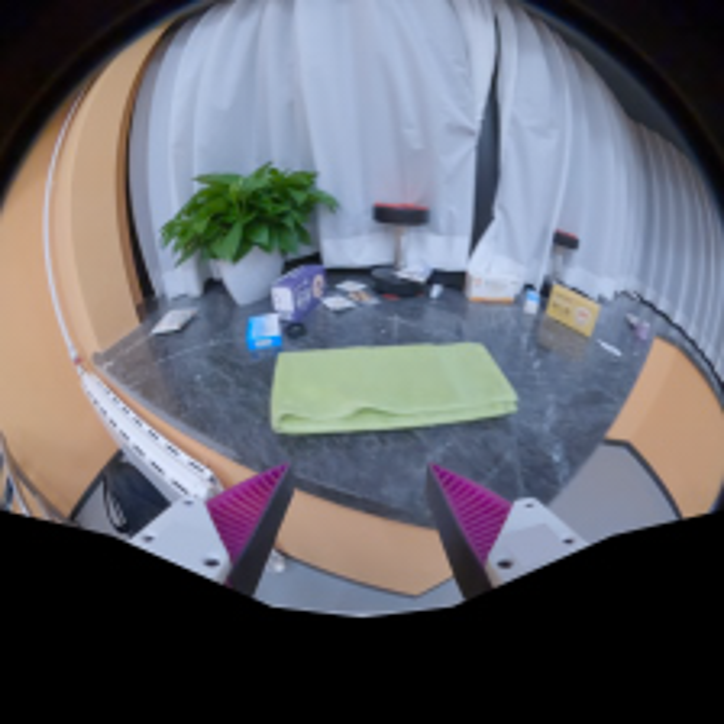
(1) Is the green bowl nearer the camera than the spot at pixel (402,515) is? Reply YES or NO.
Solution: No green bowl in view.
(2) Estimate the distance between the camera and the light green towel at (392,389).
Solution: 437 millimeters.
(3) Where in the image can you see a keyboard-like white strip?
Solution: (147,425)
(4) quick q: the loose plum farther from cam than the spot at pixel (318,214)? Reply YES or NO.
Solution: Not in view.
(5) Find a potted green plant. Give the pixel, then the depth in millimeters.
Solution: (247,214), 546 millimeters
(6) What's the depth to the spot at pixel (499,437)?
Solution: 384 millimeters.
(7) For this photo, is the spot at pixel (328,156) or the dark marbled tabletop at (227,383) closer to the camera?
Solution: The dark marbled tabletop at (227,383).
